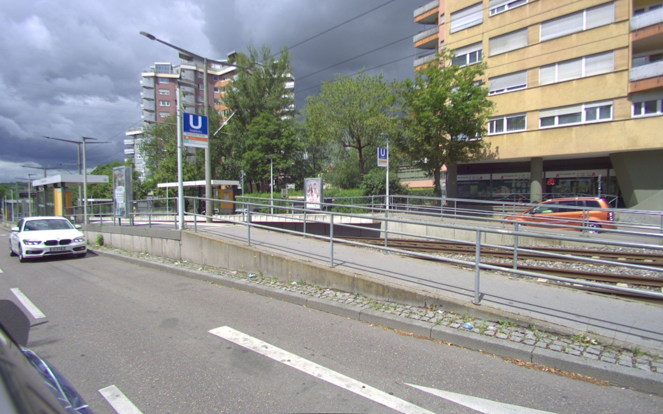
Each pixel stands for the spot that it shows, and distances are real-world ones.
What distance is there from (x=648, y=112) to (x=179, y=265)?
24.8m

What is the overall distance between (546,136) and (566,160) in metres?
4.29

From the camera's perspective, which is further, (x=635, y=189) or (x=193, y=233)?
(x=635, y=189)

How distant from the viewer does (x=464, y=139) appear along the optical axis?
23671mm

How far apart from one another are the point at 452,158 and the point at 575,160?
30.5 ft

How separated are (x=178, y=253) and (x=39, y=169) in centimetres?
6872

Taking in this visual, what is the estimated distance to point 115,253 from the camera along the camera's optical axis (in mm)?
11858

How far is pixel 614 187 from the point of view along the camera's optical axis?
2348cm

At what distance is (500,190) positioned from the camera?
27.9m

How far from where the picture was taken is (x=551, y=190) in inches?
1030

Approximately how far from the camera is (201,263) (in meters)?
8.54

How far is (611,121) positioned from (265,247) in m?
22.6

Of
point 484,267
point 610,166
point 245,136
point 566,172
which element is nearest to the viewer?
point 484,267

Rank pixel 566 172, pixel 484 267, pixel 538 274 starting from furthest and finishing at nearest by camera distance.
1. pixel 566 172
2. pixel 484 267
3. pixel 538 274

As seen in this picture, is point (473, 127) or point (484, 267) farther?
point (473, 127)

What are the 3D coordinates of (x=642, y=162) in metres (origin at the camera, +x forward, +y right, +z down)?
(20.09, 18.42, -2.46)

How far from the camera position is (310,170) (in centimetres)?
6542

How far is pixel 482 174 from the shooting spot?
2849 cm

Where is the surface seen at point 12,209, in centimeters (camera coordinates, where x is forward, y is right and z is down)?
(4185, -3818, 42)

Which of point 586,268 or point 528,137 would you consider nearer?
point 586,268

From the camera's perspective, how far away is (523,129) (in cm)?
2345

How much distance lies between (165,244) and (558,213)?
50.3 ft

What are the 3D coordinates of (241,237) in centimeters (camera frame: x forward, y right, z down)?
(839, -206, 76)
